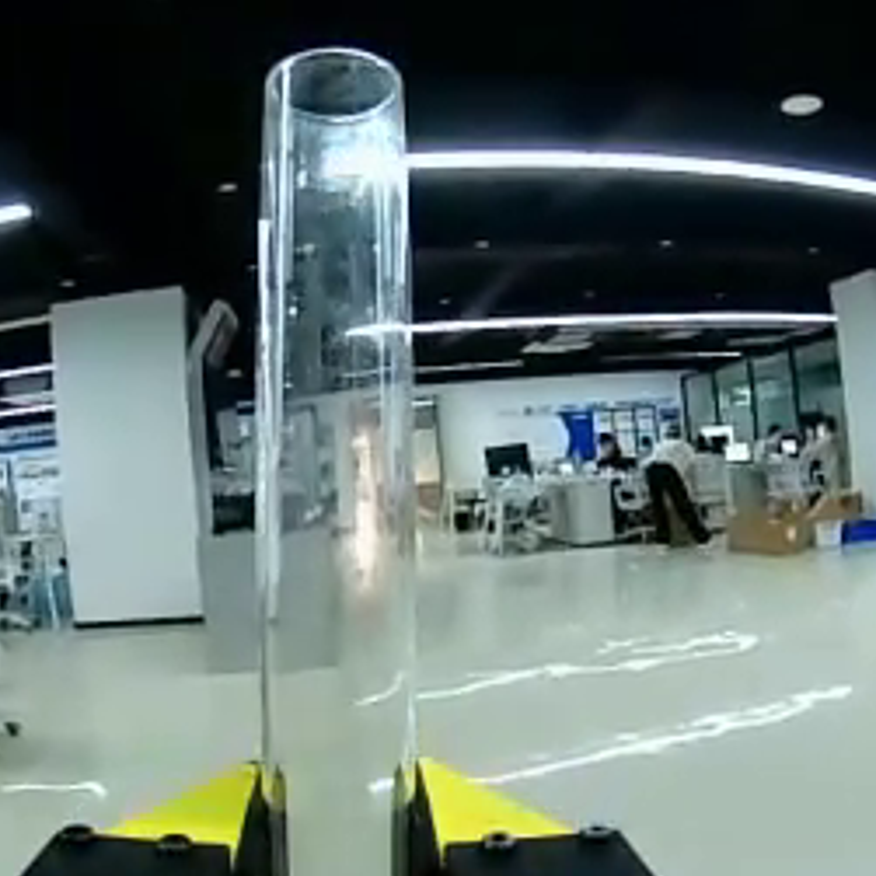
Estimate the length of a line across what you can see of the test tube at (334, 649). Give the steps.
True span ~ 2.1 cm
Opposite edges: (263, 649), (413, 649)
Span in pixels = 413 - 263 = 150 px
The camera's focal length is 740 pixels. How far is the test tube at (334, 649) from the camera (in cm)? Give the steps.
Depth = focal length * true span / span in pixels = 740 * 2.1 / 150 = 10.4 cm
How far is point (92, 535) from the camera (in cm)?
489.3
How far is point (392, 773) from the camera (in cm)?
10.5
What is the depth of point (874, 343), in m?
4.986
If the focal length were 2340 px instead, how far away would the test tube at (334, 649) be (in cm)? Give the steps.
Depth = focal length * true span / span in pixels = 2340 * 2.1 / 150 = 32.8 cm
